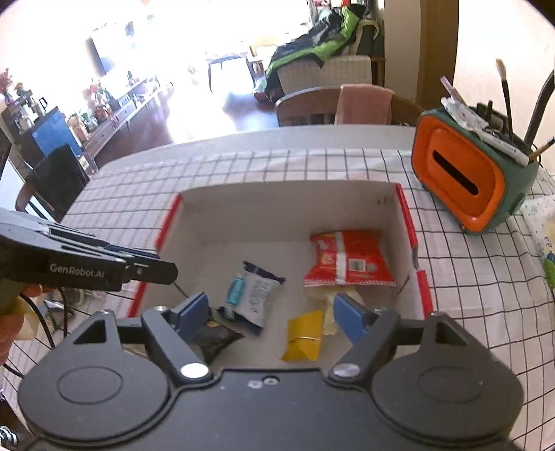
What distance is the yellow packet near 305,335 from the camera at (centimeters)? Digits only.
25.1
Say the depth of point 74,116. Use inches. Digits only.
74.1
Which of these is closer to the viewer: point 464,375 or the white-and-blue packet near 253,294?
point 464,375
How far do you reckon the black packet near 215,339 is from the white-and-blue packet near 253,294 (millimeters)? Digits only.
72
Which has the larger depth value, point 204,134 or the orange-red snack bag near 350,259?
point 204,134
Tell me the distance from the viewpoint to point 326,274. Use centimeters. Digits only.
27.5
